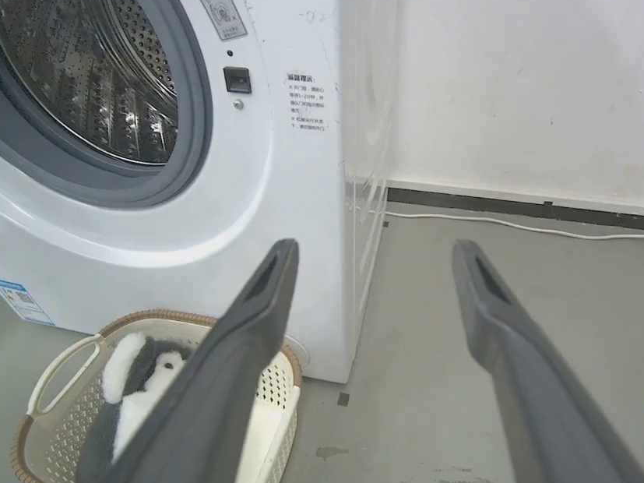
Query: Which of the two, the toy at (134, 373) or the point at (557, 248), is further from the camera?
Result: The point at (557, 248) is the more distant one.
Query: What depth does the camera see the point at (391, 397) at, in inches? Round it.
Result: I'd estimate 24 inches.
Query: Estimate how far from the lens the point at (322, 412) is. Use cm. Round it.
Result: Somewhere near 60 centimetres.
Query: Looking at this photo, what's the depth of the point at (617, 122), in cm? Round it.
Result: Depth: 71 centimetres.
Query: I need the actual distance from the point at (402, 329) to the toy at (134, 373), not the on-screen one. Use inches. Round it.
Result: Just about 17 inches.
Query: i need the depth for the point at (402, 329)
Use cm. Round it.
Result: 70 centimetres or so.
